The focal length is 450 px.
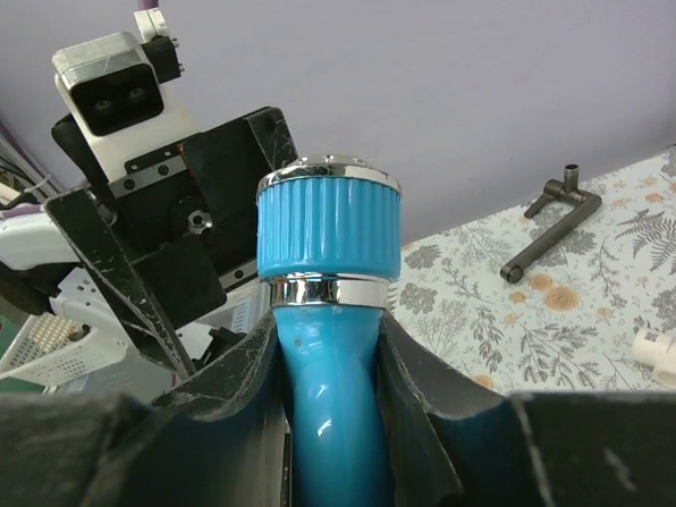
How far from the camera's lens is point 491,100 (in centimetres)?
69.7

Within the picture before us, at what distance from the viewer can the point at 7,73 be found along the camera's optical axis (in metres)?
0.642

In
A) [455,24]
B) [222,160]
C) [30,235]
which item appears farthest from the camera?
[455,24]

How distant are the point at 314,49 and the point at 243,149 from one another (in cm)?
44.2

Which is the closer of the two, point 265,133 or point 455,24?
point 265,133

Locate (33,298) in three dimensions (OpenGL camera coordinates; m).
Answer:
(-0.361, -0.054, -0.518)

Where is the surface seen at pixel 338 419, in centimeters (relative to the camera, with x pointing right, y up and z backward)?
(0.0, -3.8, -10.0)

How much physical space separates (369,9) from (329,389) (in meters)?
0.629

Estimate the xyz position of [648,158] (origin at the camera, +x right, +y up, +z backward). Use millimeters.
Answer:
(490, 150, -701)

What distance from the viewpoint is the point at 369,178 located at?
116mm

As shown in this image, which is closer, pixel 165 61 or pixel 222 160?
pixel 165 61

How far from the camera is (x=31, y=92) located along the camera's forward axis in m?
0.661

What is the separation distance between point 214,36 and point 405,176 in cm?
36.8

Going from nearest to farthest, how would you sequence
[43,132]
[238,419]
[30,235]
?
[238,419] < [30,235] < [43,132]

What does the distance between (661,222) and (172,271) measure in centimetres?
63.3

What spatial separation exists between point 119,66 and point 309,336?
0.589 feet

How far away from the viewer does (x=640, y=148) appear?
2.484 feet

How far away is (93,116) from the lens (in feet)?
0.741

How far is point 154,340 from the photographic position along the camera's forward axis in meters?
0.245

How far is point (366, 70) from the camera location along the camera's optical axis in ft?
2.171

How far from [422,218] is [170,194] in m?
0.621

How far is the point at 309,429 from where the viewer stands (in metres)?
0.101

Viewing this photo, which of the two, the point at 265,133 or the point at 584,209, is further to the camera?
the point at 584,209
